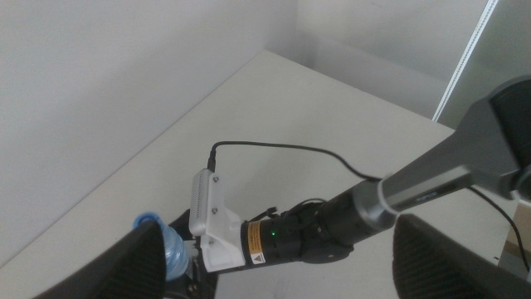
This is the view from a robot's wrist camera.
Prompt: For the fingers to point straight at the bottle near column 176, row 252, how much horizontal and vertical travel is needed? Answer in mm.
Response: 108 millimeters to the left and 201 millimeters down in the gripper's frame.

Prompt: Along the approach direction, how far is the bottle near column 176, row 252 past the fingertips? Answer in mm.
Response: 265 millimeters from the fingertips.

